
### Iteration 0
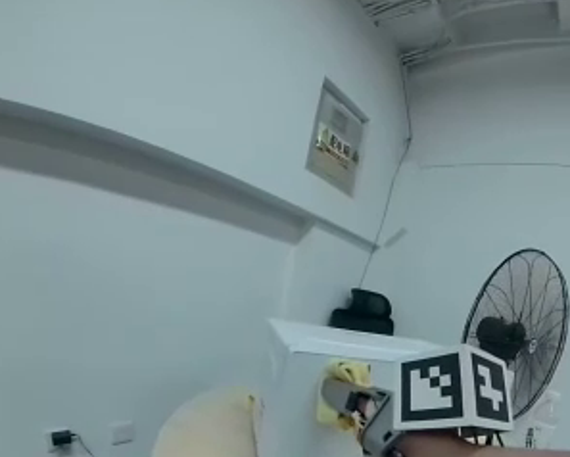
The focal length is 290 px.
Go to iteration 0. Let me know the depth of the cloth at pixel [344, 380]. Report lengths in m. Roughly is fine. 0.3 metres

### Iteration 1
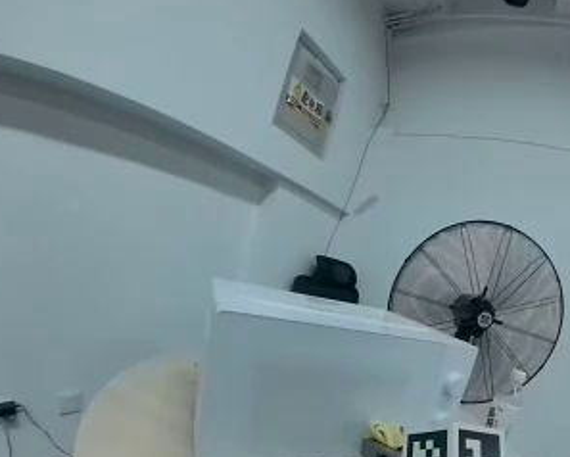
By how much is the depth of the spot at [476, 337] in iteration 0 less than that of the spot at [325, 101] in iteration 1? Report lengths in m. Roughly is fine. 0.7 metres
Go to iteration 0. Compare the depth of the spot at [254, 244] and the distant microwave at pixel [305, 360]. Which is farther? the spot at [254, 244]
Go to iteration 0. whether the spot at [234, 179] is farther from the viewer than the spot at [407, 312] no
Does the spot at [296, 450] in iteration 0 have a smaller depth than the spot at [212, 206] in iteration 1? yes
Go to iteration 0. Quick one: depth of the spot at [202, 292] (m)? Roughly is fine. 1.2 metres
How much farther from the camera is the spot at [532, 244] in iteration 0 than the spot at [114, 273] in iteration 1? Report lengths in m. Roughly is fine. 0.3 metres
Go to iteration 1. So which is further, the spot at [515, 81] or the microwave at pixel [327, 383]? the spot at [515, 81]
